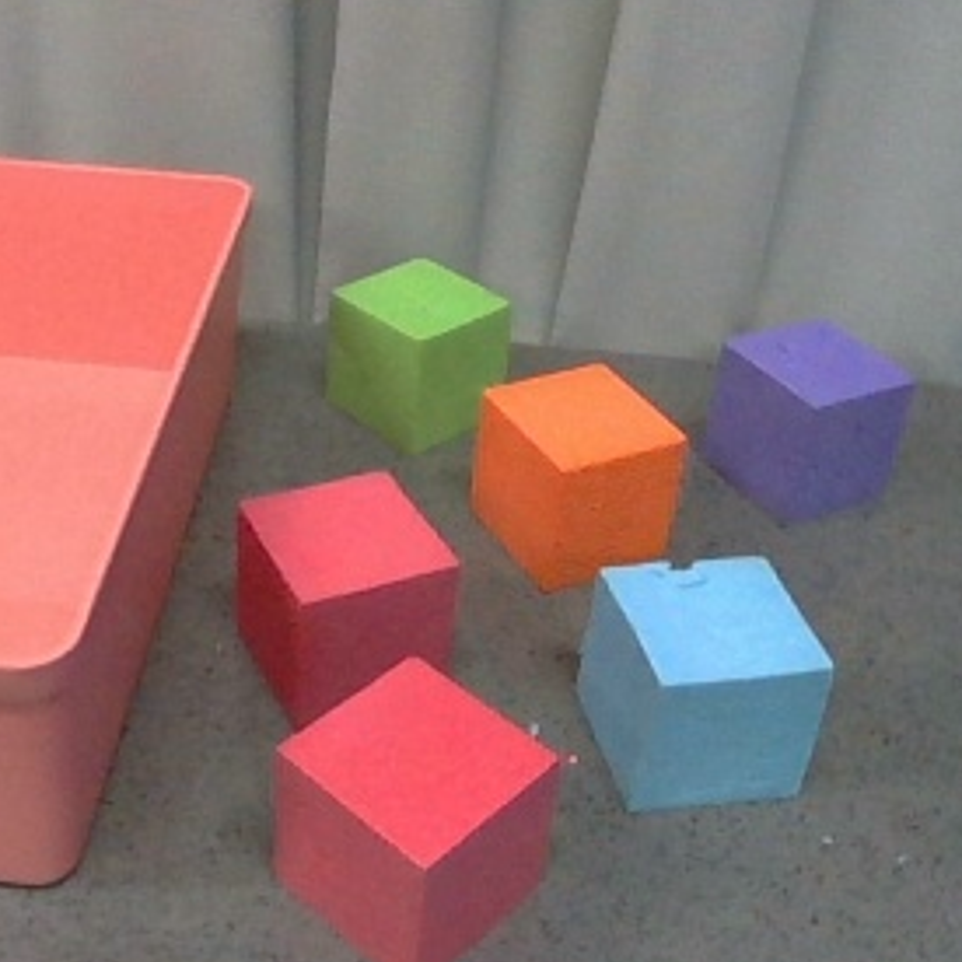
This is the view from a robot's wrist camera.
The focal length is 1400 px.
The block @ (414, 788) has a width of 83 mm.
The range from the camera to the block @ (414, 788) is 392 mm.
